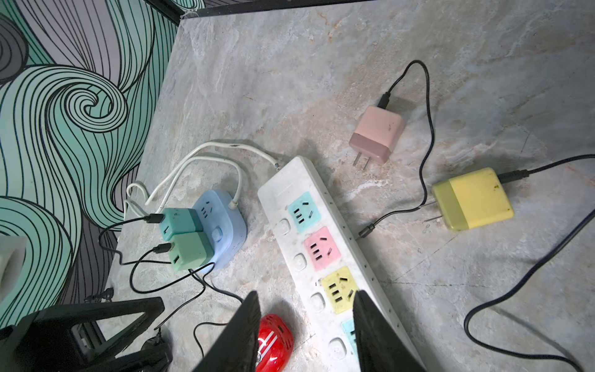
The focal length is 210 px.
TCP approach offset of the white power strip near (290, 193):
16 cm
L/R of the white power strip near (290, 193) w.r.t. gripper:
left
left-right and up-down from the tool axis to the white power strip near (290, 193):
left by 2 cm / down by 3 cm
